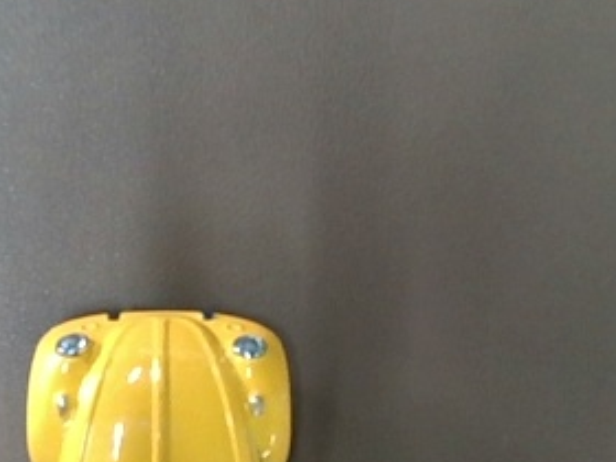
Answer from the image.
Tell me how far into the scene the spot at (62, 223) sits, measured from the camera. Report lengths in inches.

6.2

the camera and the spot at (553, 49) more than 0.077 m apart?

Yes

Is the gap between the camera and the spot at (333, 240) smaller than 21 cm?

Yes

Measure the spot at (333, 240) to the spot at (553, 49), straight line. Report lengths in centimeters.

5.6

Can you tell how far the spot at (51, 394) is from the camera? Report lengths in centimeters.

14.1

